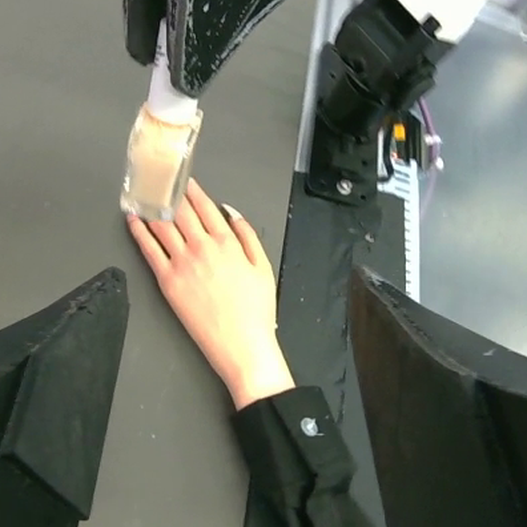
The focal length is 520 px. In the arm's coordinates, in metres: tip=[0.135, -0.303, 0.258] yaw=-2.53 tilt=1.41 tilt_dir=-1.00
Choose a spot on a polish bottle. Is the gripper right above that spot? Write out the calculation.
Polish bottle: pixel (161, 165)
Going straight down, the gripper lands at: (149, 417)
Error right in the image ≈ -0.024 m (measured in the arm's xy plane; from this camera angle, the point appears right of the landing spot)
Error up in the image ≈ 0.037 m
Image right, in the arm's axes = (cos(yaw), sin(yaw)) = (cos(-2.53), sin(-2.53)) = (-0.819, -0.574)
Image up, in the arm's axes = (-sin(yaw), cos(yaw)) = (0.574, -0.819)
Move = error right · image right + error up · image up = -0.024 · (-0.819, -0.574) + 0.037 · (0.574, -0.819) = (0.041, -0.017) m
New position = tip + move = (0.135, -0.303) + (0.041, -0.017) = (0.176, -0.320) m
Length of the move = √(0.041² + (-0.017)²) = 0.044 m
Lined up (within 0.02 m)? 0.044 ≥ 0.02, so no
